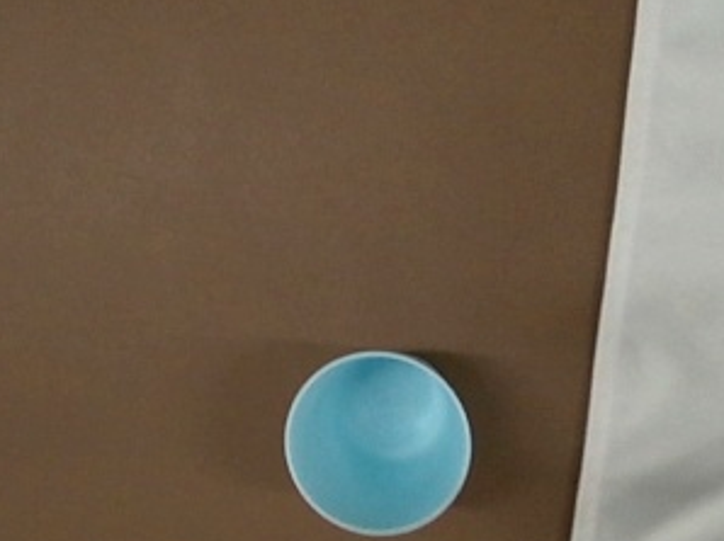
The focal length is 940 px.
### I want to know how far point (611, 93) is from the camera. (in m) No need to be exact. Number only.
0.44

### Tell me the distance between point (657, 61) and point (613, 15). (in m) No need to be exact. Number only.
0.03

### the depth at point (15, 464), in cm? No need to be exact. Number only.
48

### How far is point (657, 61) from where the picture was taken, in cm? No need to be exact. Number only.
44

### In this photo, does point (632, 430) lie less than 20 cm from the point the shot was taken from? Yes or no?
no

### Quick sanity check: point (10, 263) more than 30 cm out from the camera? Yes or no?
yes

